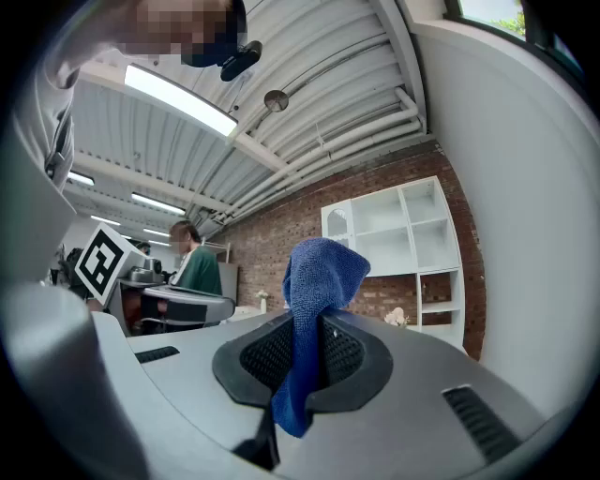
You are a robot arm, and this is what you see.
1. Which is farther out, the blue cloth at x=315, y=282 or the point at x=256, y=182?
point at x=256, y=182
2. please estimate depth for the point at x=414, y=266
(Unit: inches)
29.6
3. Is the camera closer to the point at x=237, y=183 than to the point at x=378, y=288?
No
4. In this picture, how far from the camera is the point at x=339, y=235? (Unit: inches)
44.1
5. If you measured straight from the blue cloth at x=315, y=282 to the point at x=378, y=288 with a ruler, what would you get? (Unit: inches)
49.9
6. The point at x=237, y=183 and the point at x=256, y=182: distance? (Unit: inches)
15.0
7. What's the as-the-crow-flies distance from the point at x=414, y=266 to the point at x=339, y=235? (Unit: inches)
23.1
